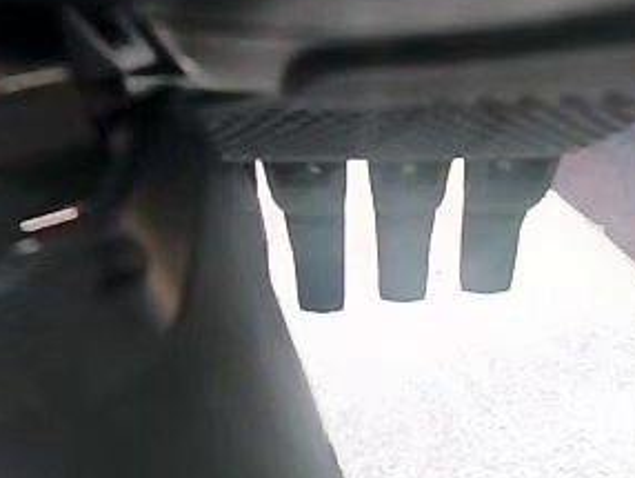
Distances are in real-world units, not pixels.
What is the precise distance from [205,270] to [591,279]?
74.2cm

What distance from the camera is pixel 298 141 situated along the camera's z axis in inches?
2.80

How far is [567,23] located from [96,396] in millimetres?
50

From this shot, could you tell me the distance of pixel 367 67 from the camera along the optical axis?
55mm

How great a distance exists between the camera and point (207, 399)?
0.218ft

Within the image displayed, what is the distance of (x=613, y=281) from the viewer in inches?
28.58

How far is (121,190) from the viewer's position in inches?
2.32

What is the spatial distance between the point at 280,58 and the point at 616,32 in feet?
0.08

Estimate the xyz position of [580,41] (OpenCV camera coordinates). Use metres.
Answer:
(0.020, -0.014, 0.052)

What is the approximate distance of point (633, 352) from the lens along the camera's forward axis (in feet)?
2.04

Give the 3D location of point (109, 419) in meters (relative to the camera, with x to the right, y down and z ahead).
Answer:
(-0.020, 0.017, 0.062)

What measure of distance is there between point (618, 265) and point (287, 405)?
76.1 cm

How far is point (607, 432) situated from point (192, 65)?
57.1 cm

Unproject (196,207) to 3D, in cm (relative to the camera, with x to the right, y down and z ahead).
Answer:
(-1.1, -0.3, 6.5)

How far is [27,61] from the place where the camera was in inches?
2.25

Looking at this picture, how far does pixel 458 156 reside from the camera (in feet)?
0.25

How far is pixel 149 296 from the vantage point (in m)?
0.06

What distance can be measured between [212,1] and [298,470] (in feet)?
0.17
